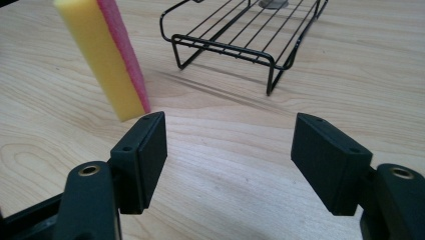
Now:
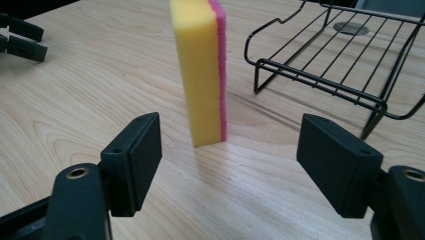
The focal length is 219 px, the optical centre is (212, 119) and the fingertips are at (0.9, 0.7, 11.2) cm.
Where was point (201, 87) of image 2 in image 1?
[104, 60]
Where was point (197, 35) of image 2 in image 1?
[81, 11]
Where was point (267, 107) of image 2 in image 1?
[190, 79]
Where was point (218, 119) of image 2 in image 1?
[133, 91]
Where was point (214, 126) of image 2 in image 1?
[132, 99]
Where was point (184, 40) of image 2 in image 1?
[70, 16]
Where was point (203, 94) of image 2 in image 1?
[109, 67]
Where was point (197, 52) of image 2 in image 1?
[87, 27]
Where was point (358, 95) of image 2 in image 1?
[257, 55]
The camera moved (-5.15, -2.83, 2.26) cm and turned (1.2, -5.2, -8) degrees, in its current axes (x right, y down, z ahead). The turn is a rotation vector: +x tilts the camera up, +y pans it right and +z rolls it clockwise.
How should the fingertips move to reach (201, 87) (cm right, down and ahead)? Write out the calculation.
Same point in image 1: (104, 60)
Lens distortion: small
Without the rotation = (104, 60) rotated by (-1.2, 5.2, 8) degrees = (137, 55)
Parallax in x = 137 - 201 = -64 px
Pixels from centre = 137 - 212 = -75 px
Depth = (focal length · move right - pixels from centre · move ahead) / parallax = (219 · (-5.15) - (-75) · 2.26) / (-64) = (-1127.85 - (-169.5)) / (-64) = -958.35 / (-64) = 15.0 cm
Right of the camera = (x - centre x) · depth / focal length = (201 - 212) · 15.0 / 219 = -0.8 cm
Down from the camera = (y - centre y) · depth / focal length = (87 - 119) · 15.0 / 219 = -2.2 cm
Offset = (right, down, depth) - fingertips = (-0.8, -2.2, 15.0) - (0.9, 0.7, 11.2) = (-1.7, -2.9, 3.8) cm
If I closed now, would that point be between the fingertips? no
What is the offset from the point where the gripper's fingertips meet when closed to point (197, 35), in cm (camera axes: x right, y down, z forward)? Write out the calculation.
Same point in image 1: (81, 11)
Lens distortion: small
Without the rotation = (81, 11) rotated by (-1.2, 5.2, 8) degrees = (123, 6)
Parallax in x = 123 - 197 = -74 px
Pixels from centre = 123 - 212 = -89 px
Depth = (focal length · move right - pixels from centre · move ahead) / parallax = (219 · (-5.15) - (-89) · 2.26) / (-74) = (-1127.85 - (-201.14)) / (-74) = -926.71 / (-74) = 12.5 cm
Right of the camera = (x - centre x) · depth / focal length = (197 - 212) · 12.5 / 219 = -0.9 cm
Down from the camera = (y - centre y) · depth / focal length = (35 - 119) · 12.5 / 219 = -4.8 cm
Offset = (right, down, depth) - fingertips = (-0.9, -4.8, 12.5) - (0.9, 0.7, 11.2) = (-1.8, -5.5, 1.3) cm
If I closed now, would that point be between the fingertips? no
